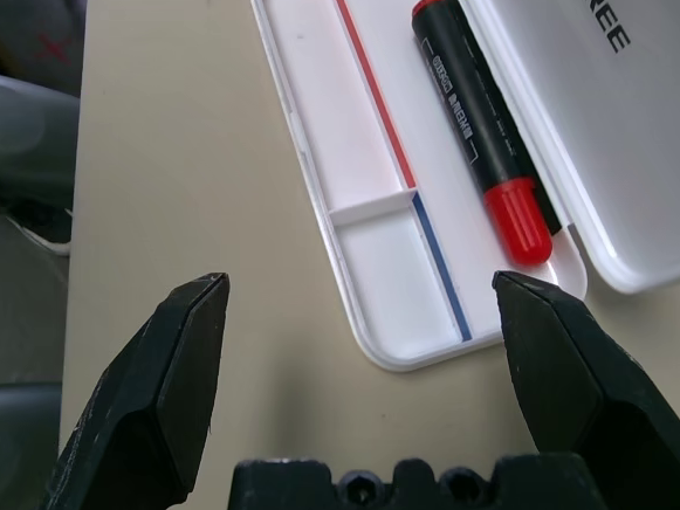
Q: Does the marker at pixel (479, 133) fall at a range of less than 70 mm from the camera?
A: no
Q: How much extra depth does the point at (221, 118) have over the point at (143, 507)?
A: approx. 128 mm
Q: For this image, determine the depth of the point at (658, 245).
A: approx. 145 mm
Q: So how far is the point at (658, 245) from the marker at pixel (479, 133)?
A: approx. 74 mm
Q: Which one is deeper in the image, the point at (627, 154) or the point at (555, 111)?
A: the point at (555, 111)
Q: The point at (221, 118) is how far from the point at (555, 111)?
A: approx. 136 mm
Q: I want to know how far the point at (307, 401) is from the camera.
A: approx. 168 mm
